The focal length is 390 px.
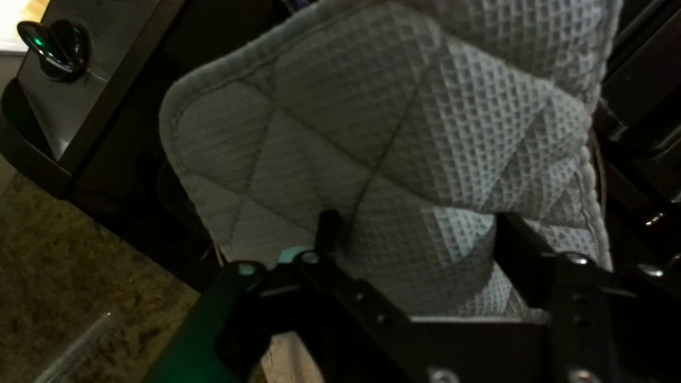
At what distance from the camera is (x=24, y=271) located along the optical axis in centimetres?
33.3

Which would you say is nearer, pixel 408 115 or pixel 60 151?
pixel 408 115

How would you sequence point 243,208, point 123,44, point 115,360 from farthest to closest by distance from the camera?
point 115,360, point 123,44, point 243,208

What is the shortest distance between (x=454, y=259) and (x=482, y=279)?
19 mm

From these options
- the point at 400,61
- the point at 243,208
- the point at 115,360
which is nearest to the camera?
the point at 400,61

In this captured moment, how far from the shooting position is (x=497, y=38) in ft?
0.399

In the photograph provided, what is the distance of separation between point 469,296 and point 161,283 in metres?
0.270

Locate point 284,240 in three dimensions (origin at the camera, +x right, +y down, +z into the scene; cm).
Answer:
(-2.5, 2.0, 17.0)

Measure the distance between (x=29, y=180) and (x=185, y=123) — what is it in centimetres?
24.0

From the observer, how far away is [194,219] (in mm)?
277

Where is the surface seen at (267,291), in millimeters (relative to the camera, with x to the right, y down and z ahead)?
(-21, 28, 112)

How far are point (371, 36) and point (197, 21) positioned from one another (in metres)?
0.184

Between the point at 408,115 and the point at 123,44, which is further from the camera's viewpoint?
the point at 123,44

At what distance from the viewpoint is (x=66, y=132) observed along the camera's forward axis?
0.968 ft

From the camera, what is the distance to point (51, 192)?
0.988 feet

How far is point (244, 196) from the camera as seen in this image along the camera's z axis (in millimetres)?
166

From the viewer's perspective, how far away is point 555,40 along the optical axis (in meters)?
0.124

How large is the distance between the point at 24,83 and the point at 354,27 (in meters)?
0.324

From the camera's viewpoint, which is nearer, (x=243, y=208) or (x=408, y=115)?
(x=408, y=115)

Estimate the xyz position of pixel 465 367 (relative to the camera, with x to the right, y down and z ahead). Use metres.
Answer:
(0.023, 0.033, 0.074)

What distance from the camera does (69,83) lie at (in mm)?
292

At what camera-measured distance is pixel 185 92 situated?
0.150 metres

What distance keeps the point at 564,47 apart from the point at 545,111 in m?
0.021
